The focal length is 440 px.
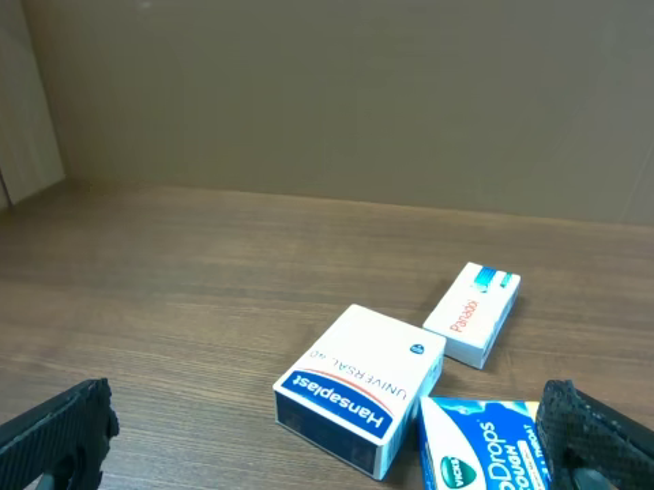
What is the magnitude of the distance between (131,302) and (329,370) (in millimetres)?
225

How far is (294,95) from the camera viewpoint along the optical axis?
56.8 cm

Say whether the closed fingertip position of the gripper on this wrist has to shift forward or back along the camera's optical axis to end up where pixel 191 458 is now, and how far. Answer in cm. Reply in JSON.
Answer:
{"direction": "forward", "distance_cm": 17.9}

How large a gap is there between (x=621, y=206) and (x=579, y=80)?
17.5cm

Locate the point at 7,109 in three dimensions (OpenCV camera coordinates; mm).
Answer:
(-420, -178, 577)

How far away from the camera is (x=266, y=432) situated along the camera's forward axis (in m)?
0.292

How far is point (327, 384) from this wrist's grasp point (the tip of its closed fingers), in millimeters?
194

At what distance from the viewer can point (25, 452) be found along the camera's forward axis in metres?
0.069

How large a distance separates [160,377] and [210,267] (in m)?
0.158

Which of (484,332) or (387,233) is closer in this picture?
(484,332)

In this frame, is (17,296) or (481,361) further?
(17,296)

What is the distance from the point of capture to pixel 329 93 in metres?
0.558

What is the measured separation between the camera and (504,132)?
54.3cm

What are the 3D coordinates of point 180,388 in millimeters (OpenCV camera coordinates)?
(-108, 106, 324)

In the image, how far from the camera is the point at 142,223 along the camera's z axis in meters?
0.559

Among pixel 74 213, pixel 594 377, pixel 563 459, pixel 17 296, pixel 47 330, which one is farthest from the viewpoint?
pixel 74 213

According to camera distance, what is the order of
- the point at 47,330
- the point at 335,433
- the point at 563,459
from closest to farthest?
the point at 563,459 < the point at 335,433 < the point at 47,330

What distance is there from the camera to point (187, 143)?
62.9cm

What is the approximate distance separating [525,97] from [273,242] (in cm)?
34.3

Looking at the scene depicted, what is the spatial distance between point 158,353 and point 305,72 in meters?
0.376

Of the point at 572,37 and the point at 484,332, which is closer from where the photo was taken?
the point at 484,332

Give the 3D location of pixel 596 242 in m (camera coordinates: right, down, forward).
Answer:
(0.326, -0.002, 0.531)

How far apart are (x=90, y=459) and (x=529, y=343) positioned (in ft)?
1.184

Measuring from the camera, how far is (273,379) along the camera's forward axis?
333mm

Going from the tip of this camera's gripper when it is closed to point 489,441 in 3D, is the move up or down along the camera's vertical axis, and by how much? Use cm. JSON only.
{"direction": "down", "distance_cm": 8.0}

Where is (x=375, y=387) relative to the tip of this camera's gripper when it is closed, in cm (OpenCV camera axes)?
(3.1, 5.6, 18.4)

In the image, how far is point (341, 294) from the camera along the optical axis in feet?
1.414
